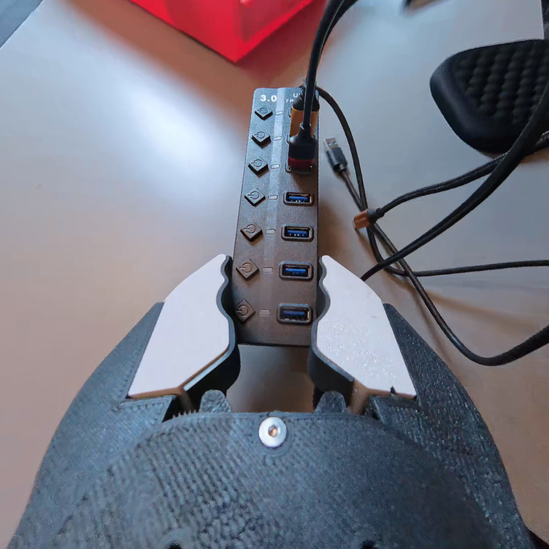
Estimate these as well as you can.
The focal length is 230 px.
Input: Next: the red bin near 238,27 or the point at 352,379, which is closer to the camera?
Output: The nearer one is the point at 352,379.
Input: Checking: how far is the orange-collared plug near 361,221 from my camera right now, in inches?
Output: Maybe 7.4 inches.
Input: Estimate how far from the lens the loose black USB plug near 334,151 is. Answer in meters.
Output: Approximately 0.217 meters.
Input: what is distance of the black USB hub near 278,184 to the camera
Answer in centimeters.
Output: Estimated at 13.6 centimeters.
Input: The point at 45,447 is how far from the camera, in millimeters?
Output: 142 millimeters, roughly.
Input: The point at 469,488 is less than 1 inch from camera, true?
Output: no
